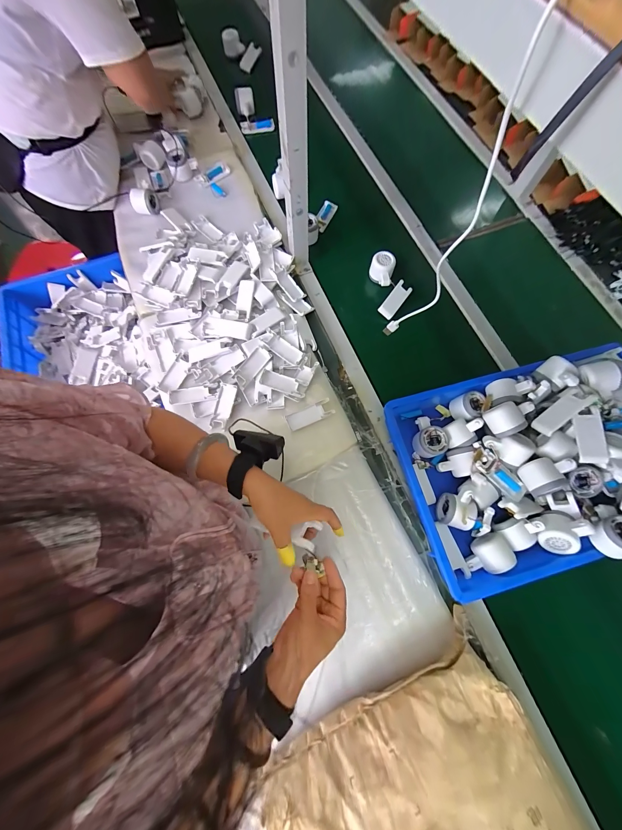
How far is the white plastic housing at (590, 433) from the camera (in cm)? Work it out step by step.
Endpoints: (592, 406), (604, 467)
Real span ≈ 10.7 cm
Span in the image = √((604 - 592)² + (467 - 406)²) = 62 px
Focal length ≈ 290 px
Distance = focal length · real span / span in the image = 290 · 10.7 / 62 = 50.0 cm
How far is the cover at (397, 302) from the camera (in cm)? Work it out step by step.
Endpoints: (403, 281), (379, 313)
Real span ≈ 10.1 cm
Span in the image = √((403 - 379)² + (313 - 281)²) = 40 px
Distance = focal length · real span / span in the image = 290 · 10.1 / 40 = 73.2 cm
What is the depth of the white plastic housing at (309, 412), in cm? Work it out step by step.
Endpoints: (290, 428), (333, 410)
Real span ≈ 10.3 cm
Span in the image = √((333 - 290)² + (428 - 410)²) = 47 px
Distance = focal length · real span / span in the image = 290 · 10.3 / 47 = 63.6 cm
